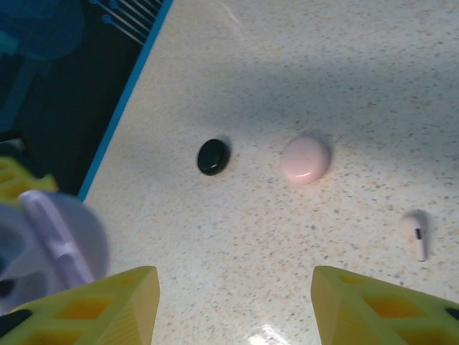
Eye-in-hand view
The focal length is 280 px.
Distance check: which is farther from the gripper's fingertips, the pale earbud or the pale pink round case at x=305, y=159?
=> The pale pink round case.
Please say which is farther from the gripper's fingertips: the open case at x=50, y=241 or the black round case at x=213, y=156.
=> The black round case.
